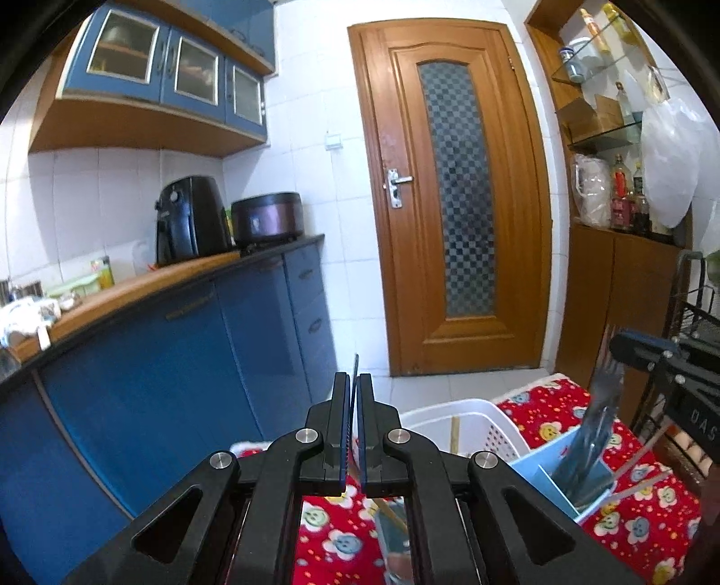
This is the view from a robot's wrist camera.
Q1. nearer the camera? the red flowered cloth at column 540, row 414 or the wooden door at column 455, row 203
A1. The red flowered cloth.

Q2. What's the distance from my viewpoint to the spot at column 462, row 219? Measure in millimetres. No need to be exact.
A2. Roughly 1147 millimeters.

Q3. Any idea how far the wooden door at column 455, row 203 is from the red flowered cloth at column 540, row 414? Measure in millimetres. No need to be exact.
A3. Roughly 1039 millimeters.

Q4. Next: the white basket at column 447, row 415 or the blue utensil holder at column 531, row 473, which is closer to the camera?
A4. The blue utensil holder.

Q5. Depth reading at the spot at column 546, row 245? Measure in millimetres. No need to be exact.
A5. Roughly 1086 millimeters.

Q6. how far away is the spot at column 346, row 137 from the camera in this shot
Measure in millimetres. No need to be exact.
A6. Roughly 1122 millimeters.

